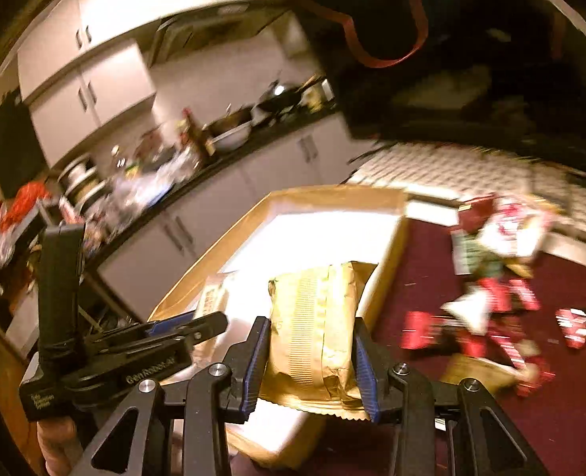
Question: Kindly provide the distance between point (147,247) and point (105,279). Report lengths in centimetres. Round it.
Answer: ~23 centimetres

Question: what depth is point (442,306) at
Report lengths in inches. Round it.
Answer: Roughly 7 inches.

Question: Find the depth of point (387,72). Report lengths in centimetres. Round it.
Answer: Roughly 31 centimetres.

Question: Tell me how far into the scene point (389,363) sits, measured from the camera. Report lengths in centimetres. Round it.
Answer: Around 7 centimetres.

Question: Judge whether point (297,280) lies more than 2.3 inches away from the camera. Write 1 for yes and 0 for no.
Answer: 1

